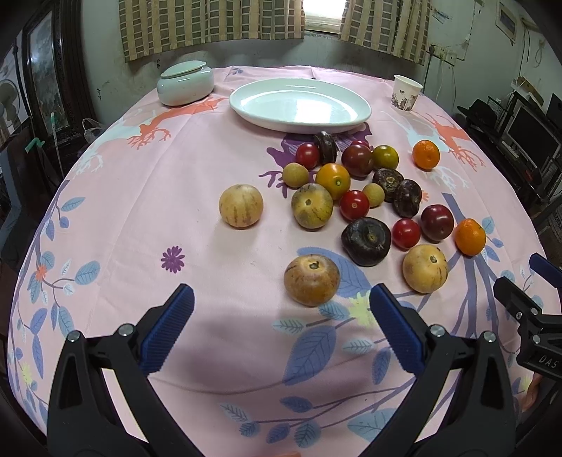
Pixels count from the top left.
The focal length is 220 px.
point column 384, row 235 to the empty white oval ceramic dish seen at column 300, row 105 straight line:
303 millimeters
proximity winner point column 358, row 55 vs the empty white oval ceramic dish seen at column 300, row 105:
the empty white oval ceramic dish seen at column 300, row 105
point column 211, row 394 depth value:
113 millimeters
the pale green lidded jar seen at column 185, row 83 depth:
351 millimeters
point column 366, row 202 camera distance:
196 millimeters
